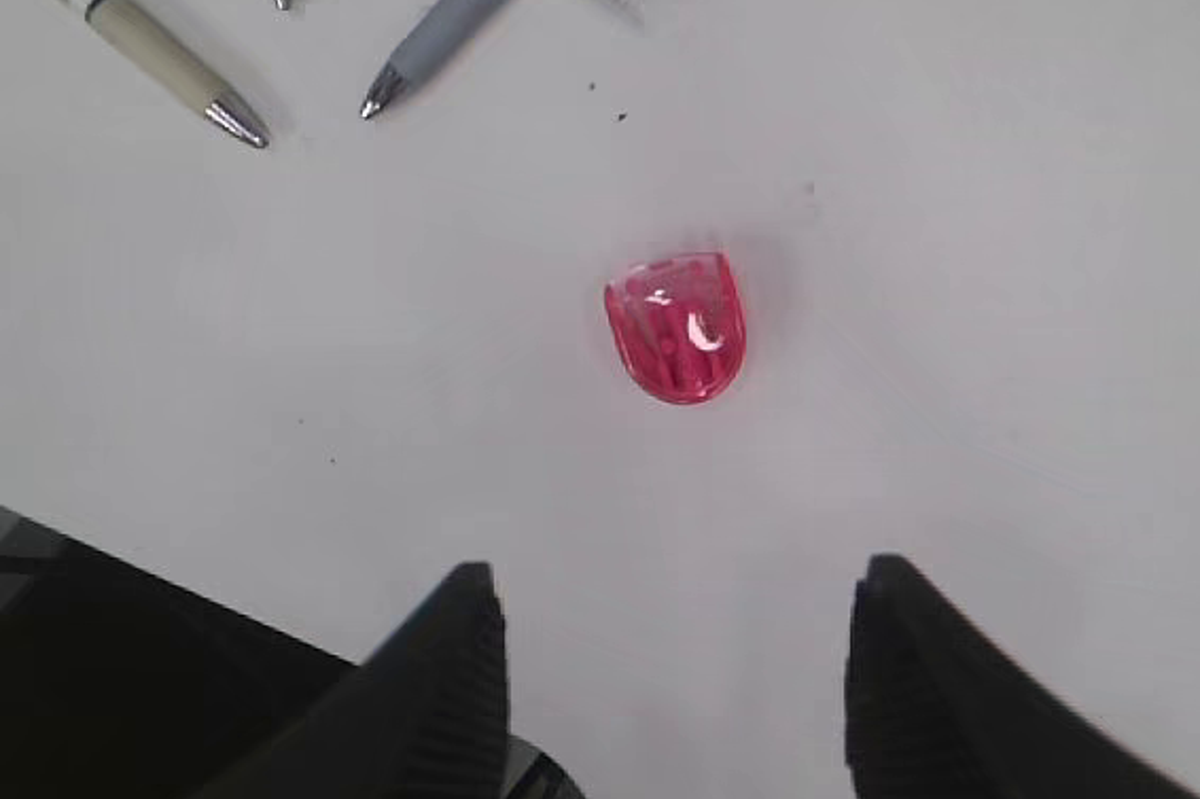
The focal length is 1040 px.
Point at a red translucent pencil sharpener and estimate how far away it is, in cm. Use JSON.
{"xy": [675, 314], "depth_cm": 28.6}
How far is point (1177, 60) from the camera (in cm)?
28.6
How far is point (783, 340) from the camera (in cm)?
30.3
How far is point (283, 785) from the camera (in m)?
0.075
